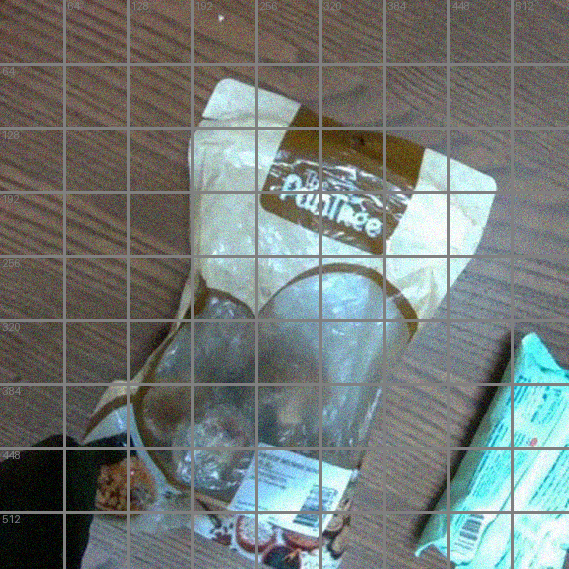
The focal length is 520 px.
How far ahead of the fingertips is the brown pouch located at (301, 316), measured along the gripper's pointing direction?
approx. 14.3 centimeters
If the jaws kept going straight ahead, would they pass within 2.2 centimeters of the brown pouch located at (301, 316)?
no
